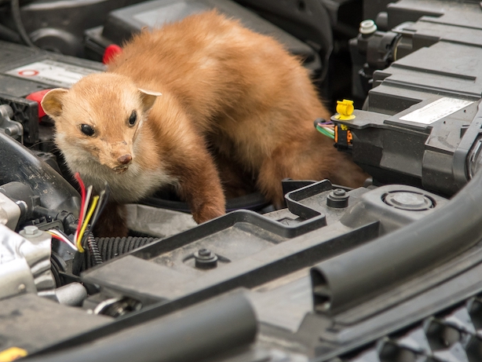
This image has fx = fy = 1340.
* **straight-line distance the colored wire bundle located at (x=88, y=211) to the surface at (x=253, y=3):** 56 centimeters.
* **distance the surface at (x=206, y=122) to the surface at (x=225, y=102):** 5 centimeters.
* **the surface at (x=253, y=3) distance from lens:** 181 centimeters.
* **deeper of the surface at (x=206, y=122) and the colored wire bundle located at (x=88, y=211):** The surface at (x=206, y=122).
* **the surface at (x=404, y=334) depth from viewpoint:** 105 centimeters.
* **the surface at (x=225, y=102) camera distance:** 170 centimeters.
